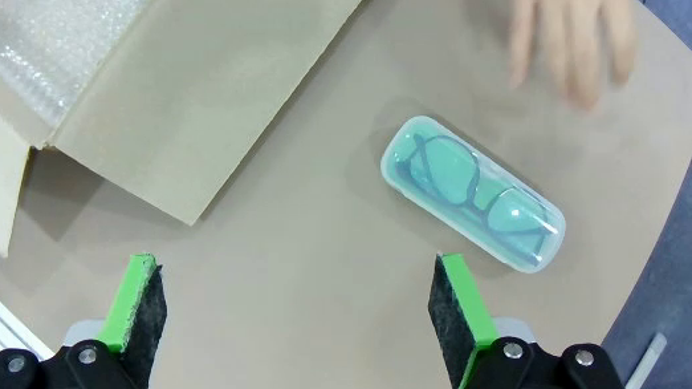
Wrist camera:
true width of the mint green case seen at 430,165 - 0.060m.
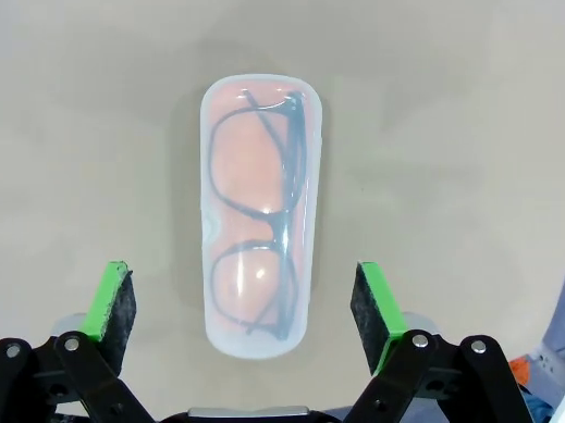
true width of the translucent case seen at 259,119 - 0.065m.
